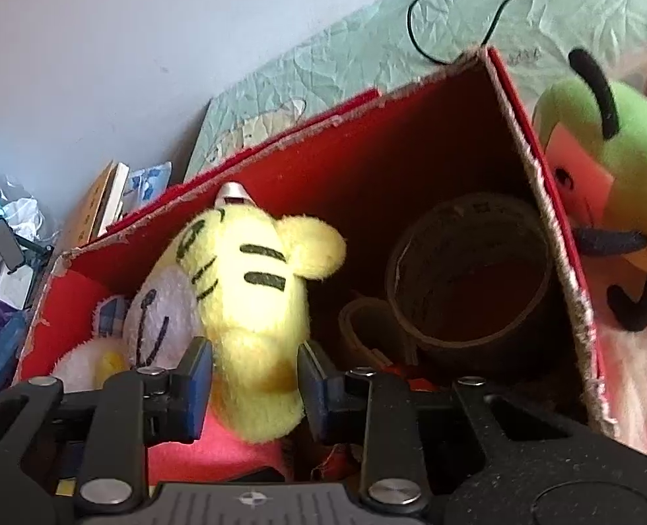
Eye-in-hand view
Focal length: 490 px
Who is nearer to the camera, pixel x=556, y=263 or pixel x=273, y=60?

pixel x=556, y=263

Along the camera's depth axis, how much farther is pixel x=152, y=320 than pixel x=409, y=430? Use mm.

116

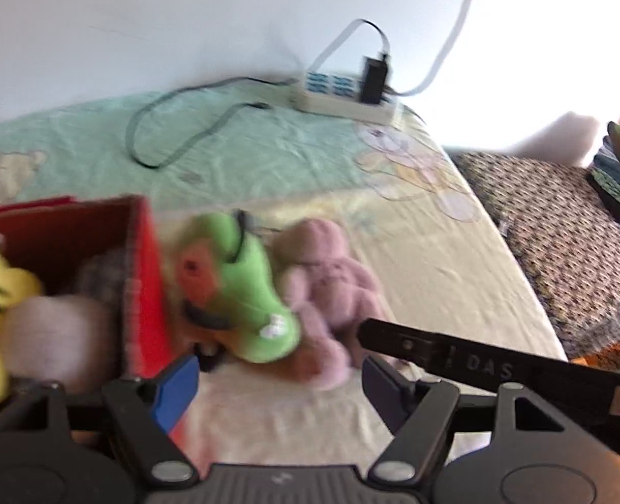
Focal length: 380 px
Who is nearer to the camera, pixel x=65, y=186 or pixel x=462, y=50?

pixel x=65, y=186

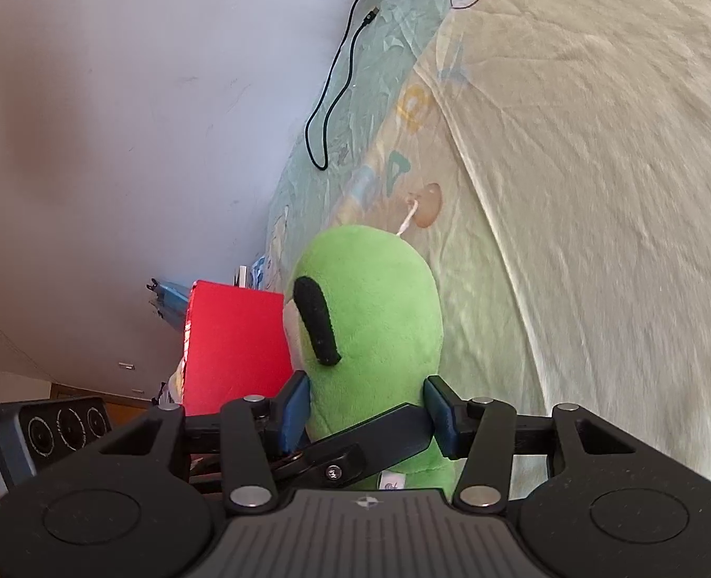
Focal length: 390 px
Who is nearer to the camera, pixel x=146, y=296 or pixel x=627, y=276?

pixel x=627, y=276

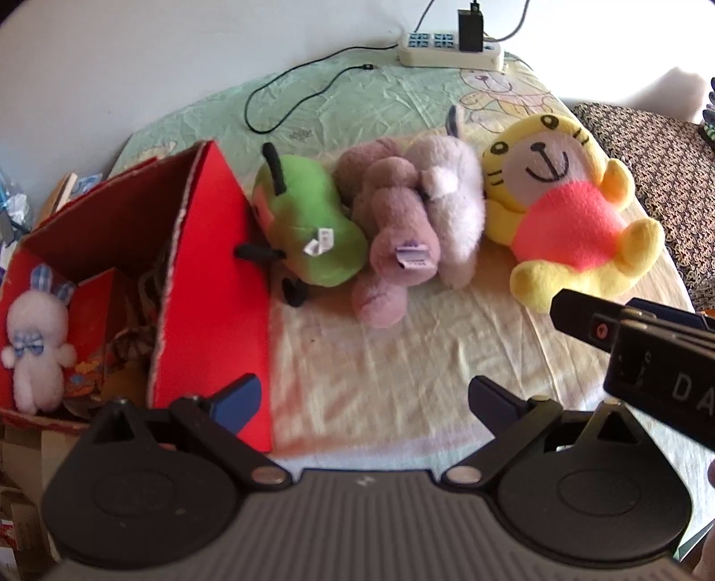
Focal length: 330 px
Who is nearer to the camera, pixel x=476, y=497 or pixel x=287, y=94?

pixel x=476, y=497

